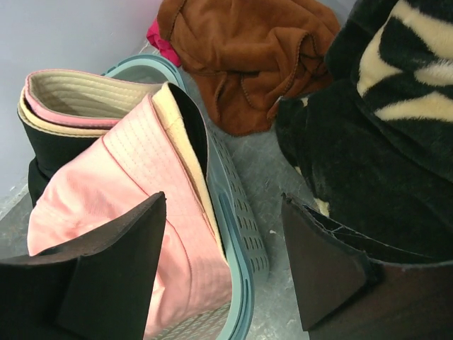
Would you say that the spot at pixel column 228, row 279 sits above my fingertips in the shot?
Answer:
no
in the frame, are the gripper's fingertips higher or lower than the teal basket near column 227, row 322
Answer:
higher
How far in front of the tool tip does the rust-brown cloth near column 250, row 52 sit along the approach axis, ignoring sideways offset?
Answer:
about 26.8 cm
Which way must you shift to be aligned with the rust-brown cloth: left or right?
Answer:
right
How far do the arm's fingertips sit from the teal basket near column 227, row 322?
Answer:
about 9.5 cm
